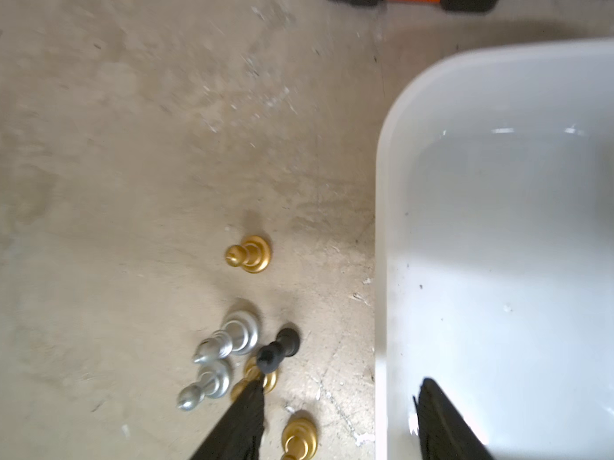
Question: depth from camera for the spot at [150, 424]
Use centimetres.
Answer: approx. 24.2 cm

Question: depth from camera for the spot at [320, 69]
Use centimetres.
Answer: approx. 22.0 cm

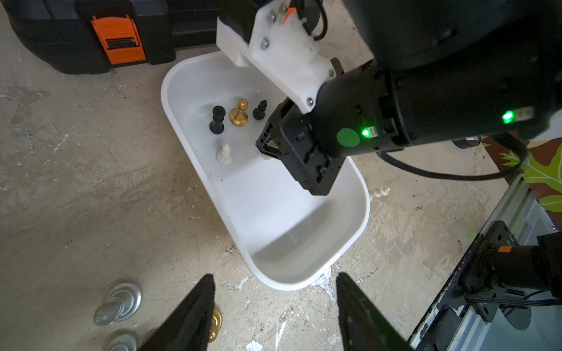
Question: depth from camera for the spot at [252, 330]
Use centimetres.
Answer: approx. 21.5 cm

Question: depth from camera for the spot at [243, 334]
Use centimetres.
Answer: approx. 21.1 cm

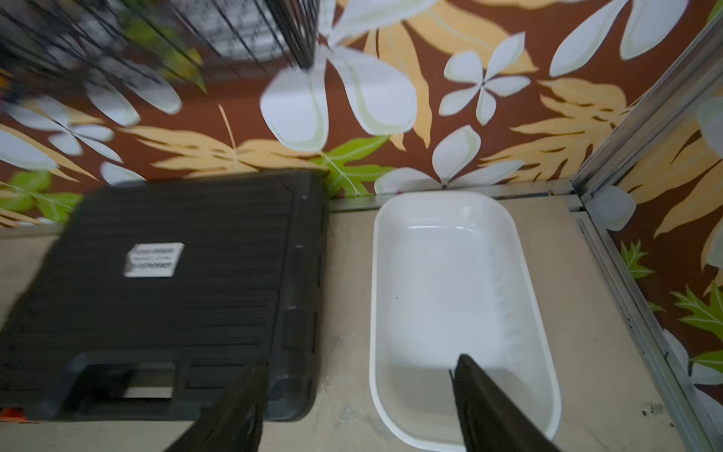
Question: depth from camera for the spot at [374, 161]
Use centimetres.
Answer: approx. 38.0 cm

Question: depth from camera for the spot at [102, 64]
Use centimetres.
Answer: approx. 25.6 cm

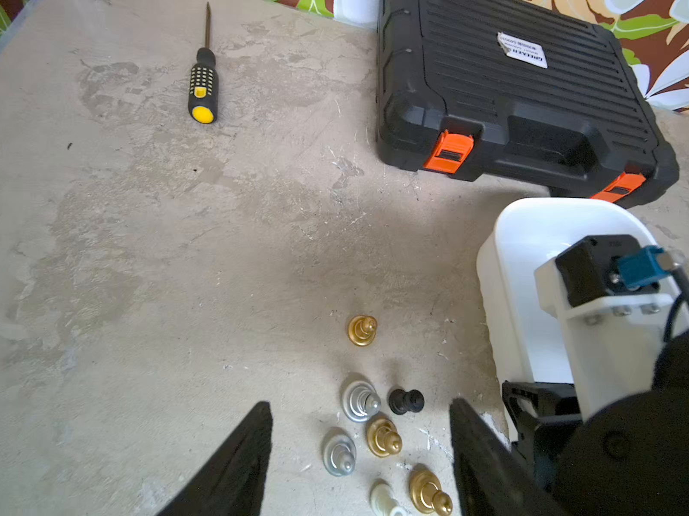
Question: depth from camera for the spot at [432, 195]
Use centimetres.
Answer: approx. 33.2 cm

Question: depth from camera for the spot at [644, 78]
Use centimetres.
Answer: approx. 49.4 cm

